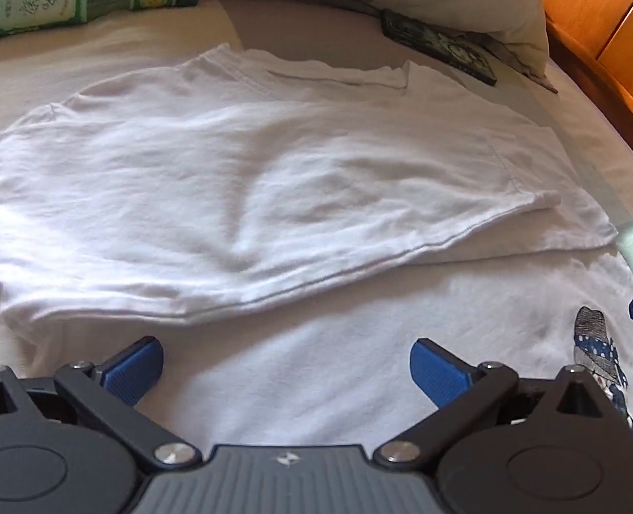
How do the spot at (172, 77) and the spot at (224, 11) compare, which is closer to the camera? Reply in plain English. It's the spot at (172, 77).
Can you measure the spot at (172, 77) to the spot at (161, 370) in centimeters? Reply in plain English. roughly 20.6 centimeters
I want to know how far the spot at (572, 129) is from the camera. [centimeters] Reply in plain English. I'd estimate 42.6 centimeters.
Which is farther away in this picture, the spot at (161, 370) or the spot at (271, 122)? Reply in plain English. Farther: the spot at (271, 122)
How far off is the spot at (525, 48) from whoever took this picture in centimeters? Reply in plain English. 45.8 centimeters.
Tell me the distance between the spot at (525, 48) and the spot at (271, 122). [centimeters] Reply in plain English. It comes to 48.0 centimeters.
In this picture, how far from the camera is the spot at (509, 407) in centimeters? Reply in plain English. It's roughly 8.8 centimeters from the lens.
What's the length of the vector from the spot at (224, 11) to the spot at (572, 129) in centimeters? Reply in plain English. 46.8 centimeters or so.
